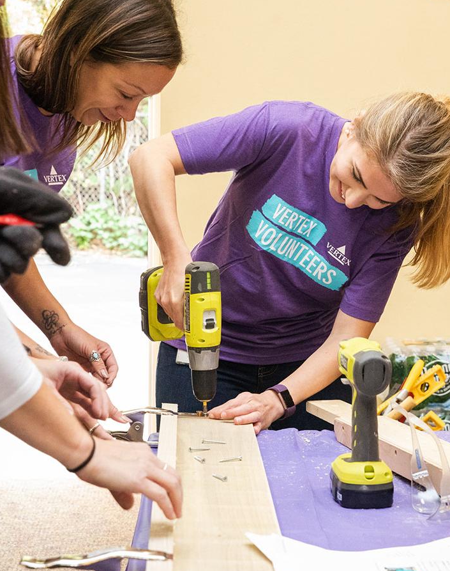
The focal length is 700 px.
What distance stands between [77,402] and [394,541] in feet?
2.10

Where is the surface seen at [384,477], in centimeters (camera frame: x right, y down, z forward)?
(30, 36, 133)

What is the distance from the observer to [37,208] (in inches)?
31.0

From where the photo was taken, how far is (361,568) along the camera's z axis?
106cm

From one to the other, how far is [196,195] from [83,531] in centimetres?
150

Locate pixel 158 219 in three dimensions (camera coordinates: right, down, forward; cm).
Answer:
(-17, -17, 175)

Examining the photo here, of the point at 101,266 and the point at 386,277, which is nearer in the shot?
the point at 386,277

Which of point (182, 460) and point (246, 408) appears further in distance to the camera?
point (246, 408)

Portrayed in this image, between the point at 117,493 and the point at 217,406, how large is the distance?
80cm

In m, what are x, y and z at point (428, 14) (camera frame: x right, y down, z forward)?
(0.89, -1.18, 3.08)

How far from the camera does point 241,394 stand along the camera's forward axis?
179cm

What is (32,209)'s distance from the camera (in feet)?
2.58

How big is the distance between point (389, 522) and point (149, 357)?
2080 millimetres

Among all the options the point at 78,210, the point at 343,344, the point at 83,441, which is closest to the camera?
the point at 83,441

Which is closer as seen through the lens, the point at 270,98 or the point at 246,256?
the point at 246,256

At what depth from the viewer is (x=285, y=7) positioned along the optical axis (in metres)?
3.02

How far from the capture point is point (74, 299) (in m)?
6.78

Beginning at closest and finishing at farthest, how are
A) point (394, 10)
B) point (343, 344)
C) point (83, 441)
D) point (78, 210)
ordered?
point (83, 441) → point (343, 344) → point (394, 10) → point (78, 210)

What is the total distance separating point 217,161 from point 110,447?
97 cm

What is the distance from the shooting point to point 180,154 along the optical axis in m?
1.76

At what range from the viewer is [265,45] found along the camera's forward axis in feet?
9.98

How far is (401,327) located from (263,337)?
1507mm

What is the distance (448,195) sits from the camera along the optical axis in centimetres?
170
